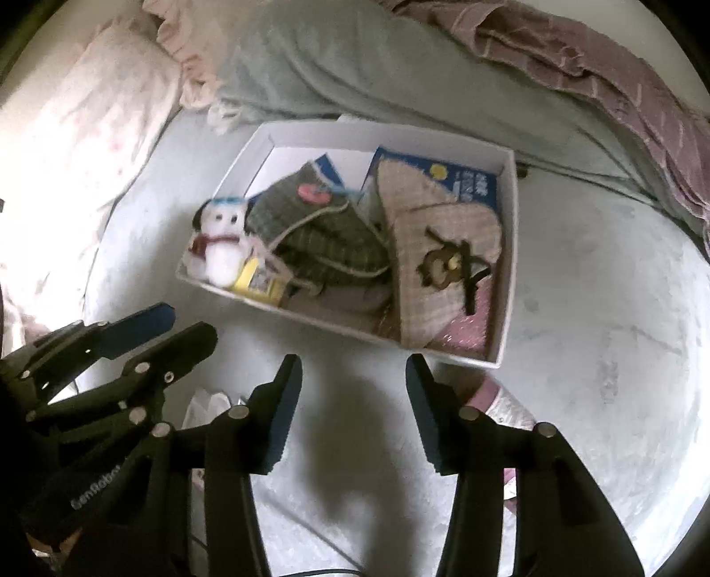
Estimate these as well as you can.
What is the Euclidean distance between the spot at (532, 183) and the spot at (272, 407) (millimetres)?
301 millimetres
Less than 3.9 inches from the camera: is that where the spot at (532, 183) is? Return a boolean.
false
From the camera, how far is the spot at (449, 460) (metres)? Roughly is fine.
0.06 metres
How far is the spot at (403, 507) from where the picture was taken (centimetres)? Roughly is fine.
15 centimetres
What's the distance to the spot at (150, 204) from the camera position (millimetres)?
311 millimetres
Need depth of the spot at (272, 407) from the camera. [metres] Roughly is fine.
0.08 metres
